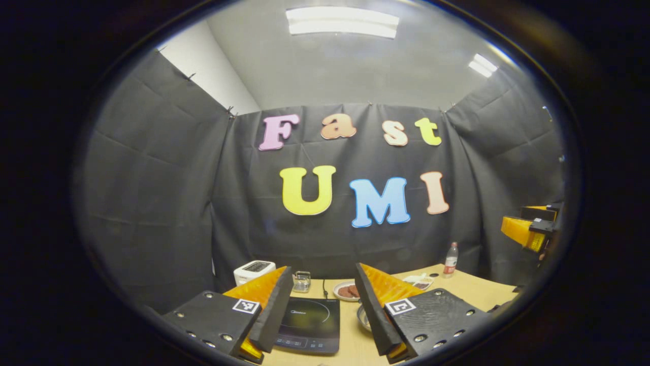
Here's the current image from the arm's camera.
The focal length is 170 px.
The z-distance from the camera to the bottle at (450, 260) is 57.6 centimeters.
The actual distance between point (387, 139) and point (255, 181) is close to 99.3 centimeters.
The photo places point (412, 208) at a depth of 93.9 centimeters.
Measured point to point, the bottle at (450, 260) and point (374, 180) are 73.2 centimeters apart.
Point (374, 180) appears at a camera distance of 100.2 centimeters.
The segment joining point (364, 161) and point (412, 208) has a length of 47.2 centimeters.
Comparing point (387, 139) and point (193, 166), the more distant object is point (387, 139).
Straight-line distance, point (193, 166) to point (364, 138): 121.7 centimeters.
